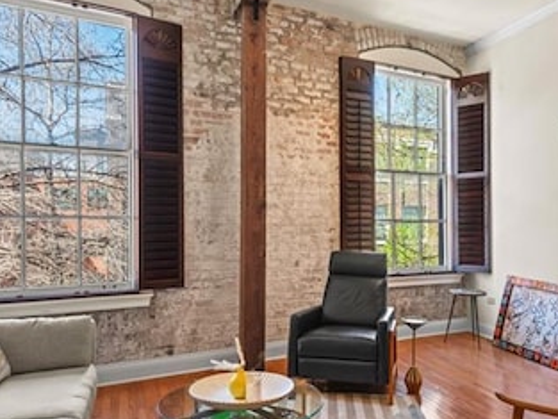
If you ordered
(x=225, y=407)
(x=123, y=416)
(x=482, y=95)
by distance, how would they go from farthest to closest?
(x=482, y=95) → (x=123, y=416) → (x=225, y=407)

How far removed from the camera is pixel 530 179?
483 centimetres

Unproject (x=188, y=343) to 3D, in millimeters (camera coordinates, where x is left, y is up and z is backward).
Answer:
(778, -1171, -4254)

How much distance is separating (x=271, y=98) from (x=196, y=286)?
6.18ft

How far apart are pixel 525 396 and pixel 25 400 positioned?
3.34m

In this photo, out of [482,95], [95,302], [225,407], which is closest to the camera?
[225,407]

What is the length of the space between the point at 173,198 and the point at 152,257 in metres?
0.52

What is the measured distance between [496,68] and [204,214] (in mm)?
3553

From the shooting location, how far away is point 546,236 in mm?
4613

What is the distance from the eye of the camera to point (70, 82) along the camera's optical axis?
13.2ft

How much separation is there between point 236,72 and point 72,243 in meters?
2.04

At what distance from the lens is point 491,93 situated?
5.37 metres

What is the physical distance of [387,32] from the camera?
5326mm

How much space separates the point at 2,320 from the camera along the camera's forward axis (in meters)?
3.23

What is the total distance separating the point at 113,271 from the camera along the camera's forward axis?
4.11 metres

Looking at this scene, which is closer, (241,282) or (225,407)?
(225,407)

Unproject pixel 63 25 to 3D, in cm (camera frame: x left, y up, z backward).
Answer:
(166, 142, -402)

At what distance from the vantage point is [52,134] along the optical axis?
3.94 meters

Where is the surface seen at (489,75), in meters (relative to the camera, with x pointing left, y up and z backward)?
(-2.34, 1.47, -5.37)

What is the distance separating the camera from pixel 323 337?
143 inches

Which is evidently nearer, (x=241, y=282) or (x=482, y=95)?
(x=241, y=282)

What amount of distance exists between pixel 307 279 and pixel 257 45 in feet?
7.19
